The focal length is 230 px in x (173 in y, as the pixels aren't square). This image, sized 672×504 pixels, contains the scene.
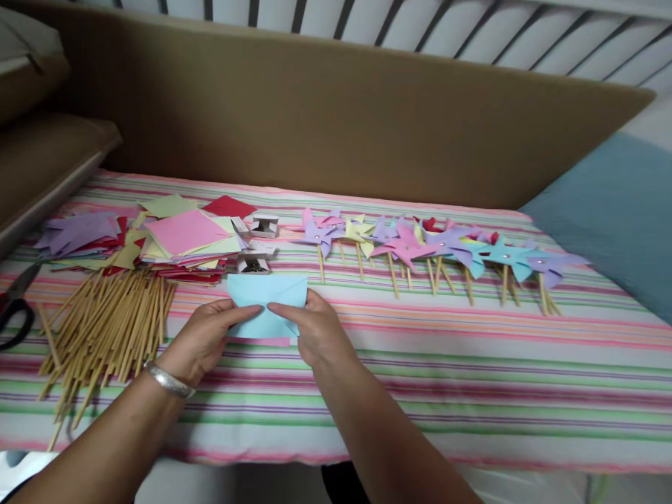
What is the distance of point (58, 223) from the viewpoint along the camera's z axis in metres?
0.277

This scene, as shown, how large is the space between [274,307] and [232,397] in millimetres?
149

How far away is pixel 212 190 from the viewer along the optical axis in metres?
0.544

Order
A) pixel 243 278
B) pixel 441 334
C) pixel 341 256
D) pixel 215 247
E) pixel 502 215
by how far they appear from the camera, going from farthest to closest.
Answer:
1. pixel 502 215
2. pixel 341 256
3. pixel 441 334
4. pixel 215 247
5. pixel 243 278

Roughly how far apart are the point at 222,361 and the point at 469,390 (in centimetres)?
32.1

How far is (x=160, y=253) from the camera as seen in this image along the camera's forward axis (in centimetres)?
26.9

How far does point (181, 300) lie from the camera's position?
0.300 meters

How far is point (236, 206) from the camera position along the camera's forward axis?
518 mm

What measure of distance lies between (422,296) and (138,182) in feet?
2.350

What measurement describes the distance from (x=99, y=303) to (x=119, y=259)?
10.0 centimetres

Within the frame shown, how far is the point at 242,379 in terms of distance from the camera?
266 millimetres

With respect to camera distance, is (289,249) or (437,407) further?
(289,249)

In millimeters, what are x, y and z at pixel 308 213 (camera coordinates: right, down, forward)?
(-60, -116, 541)

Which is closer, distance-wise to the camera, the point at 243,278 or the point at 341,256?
the point at 243,278

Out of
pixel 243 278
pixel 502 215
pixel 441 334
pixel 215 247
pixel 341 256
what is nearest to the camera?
pixel 243 278

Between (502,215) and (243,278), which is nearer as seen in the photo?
(243,278)

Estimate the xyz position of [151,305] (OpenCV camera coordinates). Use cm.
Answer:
(-25.3, 10.2, 26.6)

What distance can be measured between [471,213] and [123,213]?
0.906 m

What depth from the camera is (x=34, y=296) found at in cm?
21.0

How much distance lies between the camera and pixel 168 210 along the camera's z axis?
0.414 m

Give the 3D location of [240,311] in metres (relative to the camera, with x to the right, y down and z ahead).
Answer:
(-0.101, 0.087, 0.238)

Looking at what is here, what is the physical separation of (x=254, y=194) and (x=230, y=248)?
1.107ft

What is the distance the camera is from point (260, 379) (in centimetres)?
27.3
